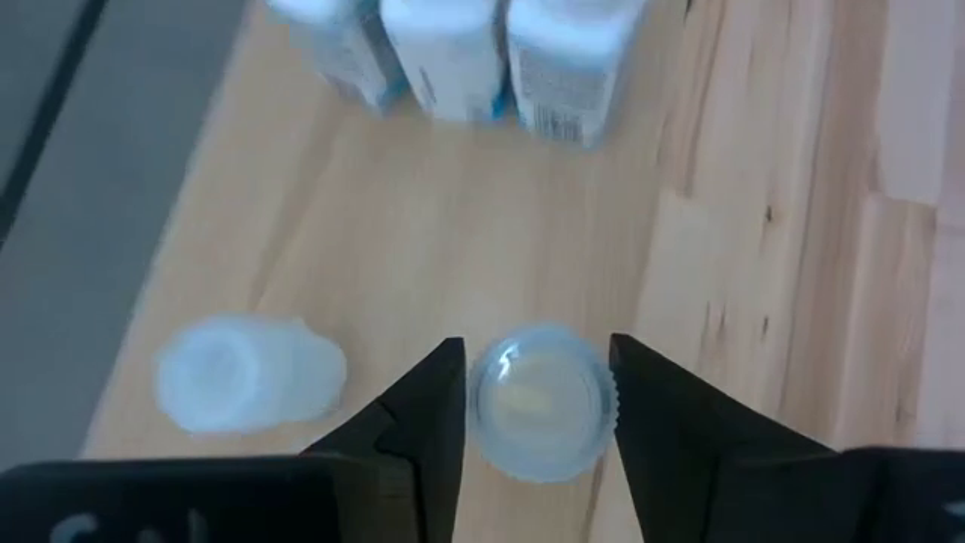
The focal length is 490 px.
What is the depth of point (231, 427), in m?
0.134
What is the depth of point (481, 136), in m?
0.203
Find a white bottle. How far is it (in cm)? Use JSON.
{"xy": [570, 35], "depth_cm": 14.0}
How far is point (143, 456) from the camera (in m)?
0.190
